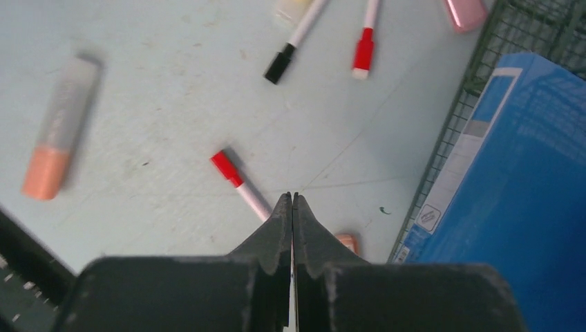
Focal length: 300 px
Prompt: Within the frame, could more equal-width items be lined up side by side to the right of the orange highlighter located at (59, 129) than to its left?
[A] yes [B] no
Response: A

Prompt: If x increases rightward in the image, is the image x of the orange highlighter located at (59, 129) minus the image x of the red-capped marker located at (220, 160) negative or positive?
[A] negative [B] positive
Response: A

